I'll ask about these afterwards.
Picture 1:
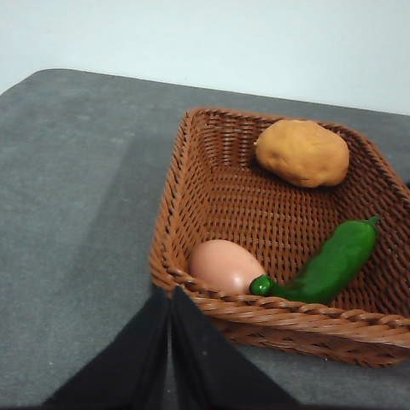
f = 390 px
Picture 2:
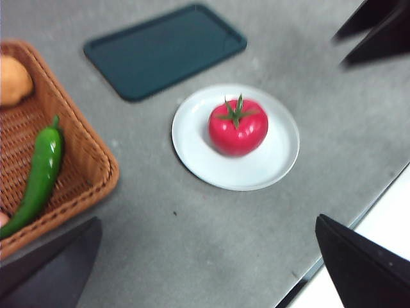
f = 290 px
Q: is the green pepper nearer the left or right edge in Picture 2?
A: left
